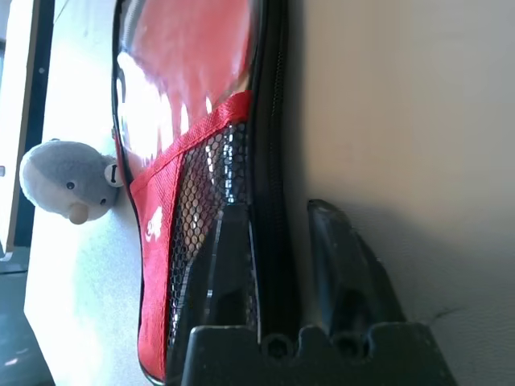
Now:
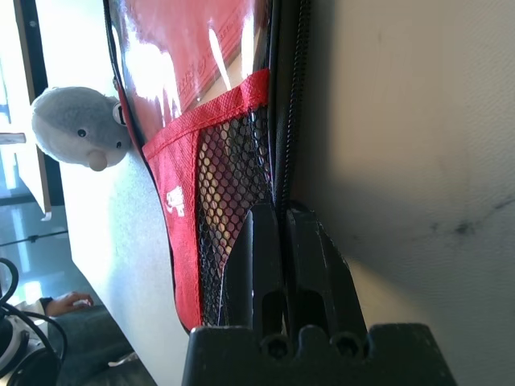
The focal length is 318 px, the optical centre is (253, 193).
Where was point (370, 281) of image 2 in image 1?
out of view
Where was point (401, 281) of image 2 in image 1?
out of view
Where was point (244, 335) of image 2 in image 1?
on the gripper
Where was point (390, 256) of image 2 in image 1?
out of view
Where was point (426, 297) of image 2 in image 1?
out of view
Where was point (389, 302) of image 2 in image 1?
out of view
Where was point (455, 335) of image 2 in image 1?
out of view
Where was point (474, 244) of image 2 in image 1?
out of view
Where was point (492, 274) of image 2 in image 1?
out of view
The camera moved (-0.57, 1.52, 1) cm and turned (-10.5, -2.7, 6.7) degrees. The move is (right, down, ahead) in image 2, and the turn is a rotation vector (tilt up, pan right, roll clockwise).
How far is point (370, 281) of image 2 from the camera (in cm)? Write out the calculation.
Match in image 1: out of view, so can't triangulate
Depth ≈ 11.6 cm
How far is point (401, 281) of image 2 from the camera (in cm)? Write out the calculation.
Match in image 1: out of view, so can't triangulate
Depth ≈ 10.6 cm
